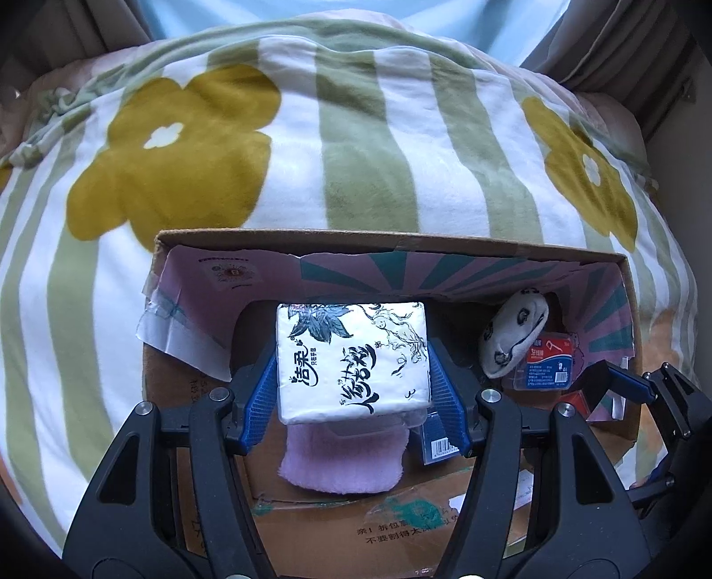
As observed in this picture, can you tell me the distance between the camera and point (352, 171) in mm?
211

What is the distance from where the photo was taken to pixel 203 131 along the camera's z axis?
205 millimetres

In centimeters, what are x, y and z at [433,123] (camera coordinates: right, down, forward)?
(8.5, -17.3, 24.9)

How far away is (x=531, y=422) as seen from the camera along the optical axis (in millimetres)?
67

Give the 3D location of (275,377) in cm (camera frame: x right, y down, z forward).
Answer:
(-3.0, 3.5, 9.9)

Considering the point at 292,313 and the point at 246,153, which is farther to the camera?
the point at 246,153

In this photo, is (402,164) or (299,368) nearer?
(299,368)

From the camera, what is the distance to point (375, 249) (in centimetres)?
12.1

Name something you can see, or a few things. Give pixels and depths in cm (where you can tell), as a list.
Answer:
- striped flower blanket [356, 133]: 22.6 cm
- open cardboard box [392, 242]
- white tissue pack [351, 356]: 10.1 cm

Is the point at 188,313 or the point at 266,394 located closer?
the point at 266,394

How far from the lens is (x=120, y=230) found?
172 millimetres

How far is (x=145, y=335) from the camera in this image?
9.1 cm

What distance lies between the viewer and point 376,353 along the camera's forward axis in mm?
103

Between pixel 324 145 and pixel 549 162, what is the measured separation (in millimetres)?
277

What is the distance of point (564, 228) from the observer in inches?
8.00

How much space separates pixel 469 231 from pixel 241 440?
206mm

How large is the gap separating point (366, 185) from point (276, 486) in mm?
238

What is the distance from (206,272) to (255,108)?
198 millimetres
